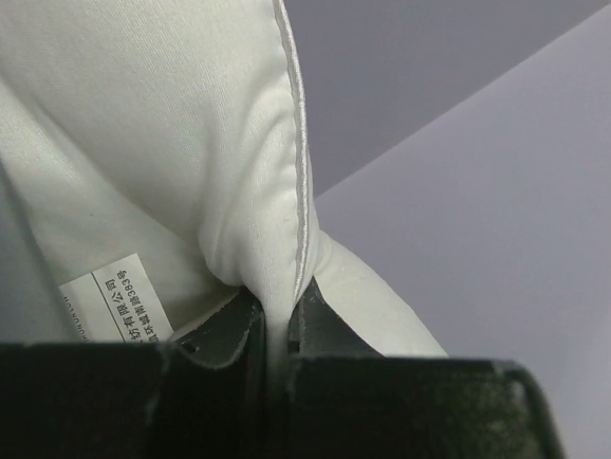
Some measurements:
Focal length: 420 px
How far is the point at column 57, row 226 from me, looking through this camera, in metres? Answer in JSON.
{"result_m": 0.13}
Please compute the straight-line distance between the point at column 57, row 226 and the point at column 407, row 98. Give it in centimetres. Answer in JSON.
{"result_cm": 63}
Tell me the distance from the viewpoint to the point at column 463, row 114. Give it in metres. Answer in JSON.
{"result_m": 0.72}
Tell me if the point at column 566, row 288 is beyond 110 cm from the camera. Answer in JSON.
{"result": false}
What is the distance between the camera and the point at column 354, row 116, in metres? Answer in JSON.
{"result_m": 0.67}
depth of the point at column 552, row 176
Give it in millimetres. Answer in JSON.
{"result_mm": 630}
